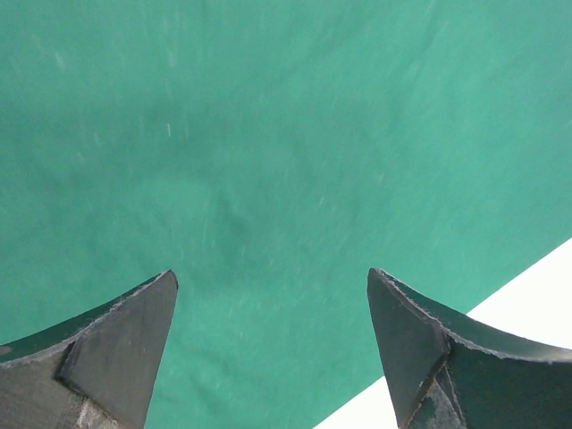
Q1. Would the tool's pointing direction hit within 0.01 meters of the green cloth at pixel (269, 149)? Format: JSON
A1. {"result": false}

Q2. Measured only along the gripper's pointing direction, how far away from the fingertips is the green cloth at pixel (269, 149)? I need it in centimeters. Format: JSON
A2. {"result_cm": 12.7}

